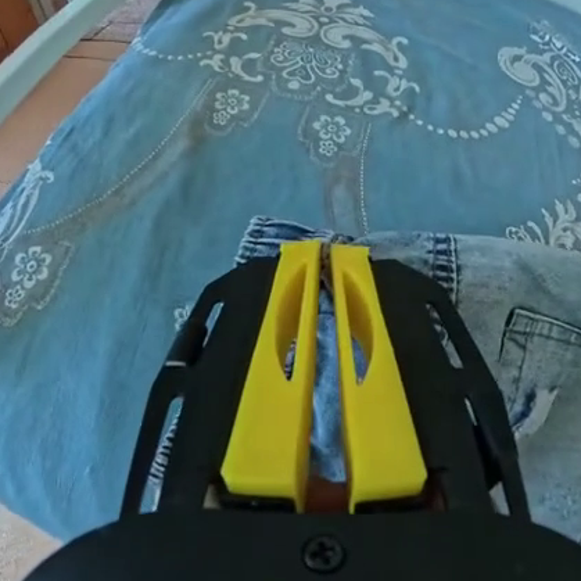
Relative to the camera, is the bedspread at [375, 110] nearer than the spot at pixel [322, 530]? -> no
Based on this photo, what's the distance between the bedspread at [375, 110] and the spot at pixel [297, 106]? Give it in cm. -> I get 10.7 cm.
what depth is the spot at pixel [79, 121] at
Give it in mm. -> Looks like 462 mm.
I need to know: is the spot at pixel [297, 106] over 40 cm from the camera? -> yes
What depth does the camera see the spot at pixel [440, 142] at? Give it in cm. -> I'd say 46.8 cm.
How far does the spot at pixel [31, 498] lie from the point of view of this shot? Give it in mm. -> Close to 303 mm.
